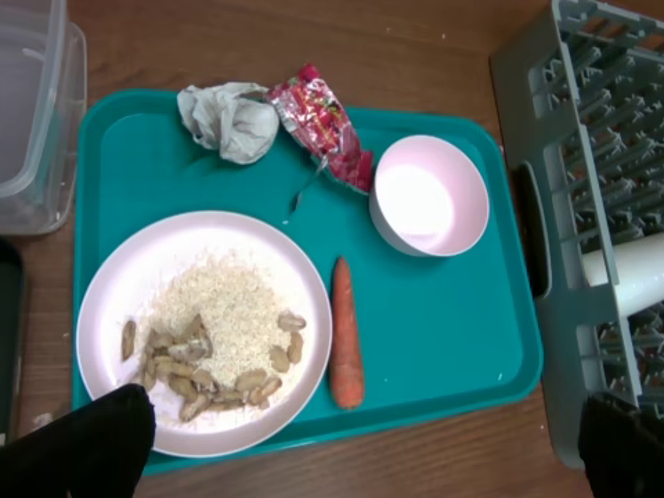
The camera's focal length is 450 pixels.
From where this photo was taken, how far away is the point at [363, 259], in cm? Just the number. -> 42.8
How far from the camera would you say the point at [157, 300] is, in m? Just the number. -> 0.358
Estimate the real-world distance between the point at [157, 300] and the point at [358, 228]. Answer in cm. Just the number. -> 18.8
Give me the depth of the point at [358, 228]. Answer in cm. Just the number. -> 43.5
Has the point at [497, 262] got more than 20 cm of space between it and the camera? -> Yes
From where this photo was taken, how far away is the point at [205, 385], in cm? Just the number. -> 34.5
